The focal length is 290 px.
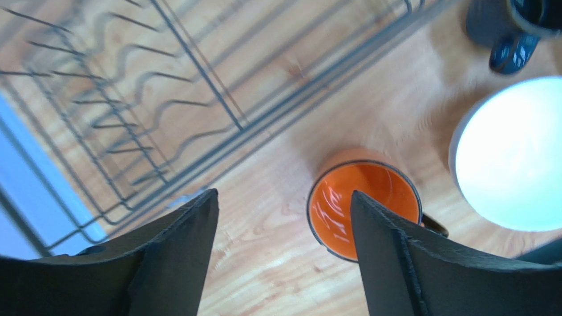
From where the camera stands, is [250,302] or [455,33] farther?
[250,302]

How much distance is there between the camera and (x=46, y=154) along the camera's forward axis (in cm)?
37.7

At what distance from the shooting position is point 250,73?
12.22 inches

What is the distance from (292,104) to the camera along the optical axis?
1.011ft

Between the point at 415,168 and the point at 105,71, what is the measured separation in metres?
0.367

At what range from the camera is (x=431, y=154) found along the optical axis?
0.291 metres

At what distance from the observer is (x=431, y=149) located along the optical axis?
291 mm

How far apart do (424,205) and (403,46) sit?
0.164m

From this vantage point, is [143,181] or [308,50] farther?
[143,181]

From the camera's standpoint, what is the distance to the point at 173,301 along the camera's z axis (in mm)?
91

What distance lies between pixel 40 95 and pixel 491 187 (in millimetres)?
513

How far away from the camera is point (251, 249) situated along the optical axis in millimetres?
348

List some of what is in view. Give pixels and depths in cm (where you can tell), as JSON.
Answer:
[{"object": "orange mug", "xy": [335, 204]}, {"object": "bowl", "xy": [515, 152], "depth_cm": 27.3}]

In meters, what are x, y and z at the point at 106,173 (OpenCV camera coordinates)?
(-0.221, 0.020, 0.365)

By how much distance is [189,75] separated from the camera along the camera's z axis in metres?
0.323

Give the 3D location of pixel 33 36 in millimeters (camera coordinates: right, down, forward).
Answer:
(-297, -146, 349)

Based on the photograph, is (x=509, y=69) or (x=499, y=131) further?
(x=499, y=131)

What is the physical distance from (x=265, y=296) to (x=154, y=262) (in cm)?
31.6
